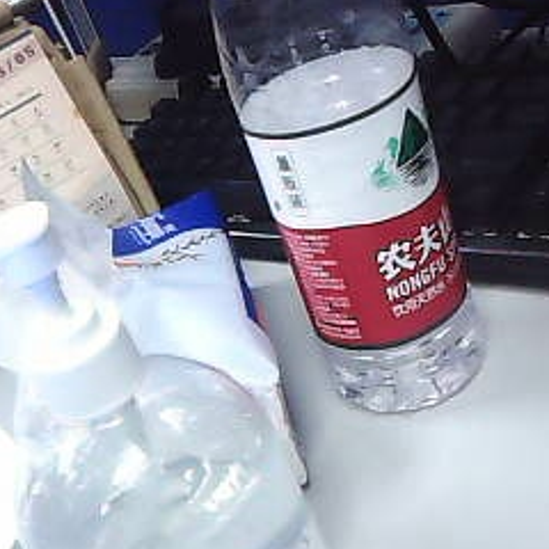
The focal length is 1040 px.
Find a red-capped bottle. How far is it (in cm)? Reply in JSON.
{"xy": [307, 8], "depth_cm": 32.3}
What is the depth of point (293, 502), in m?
0.33
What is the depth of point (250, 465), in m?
0.31
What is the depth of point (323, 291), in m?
0.38
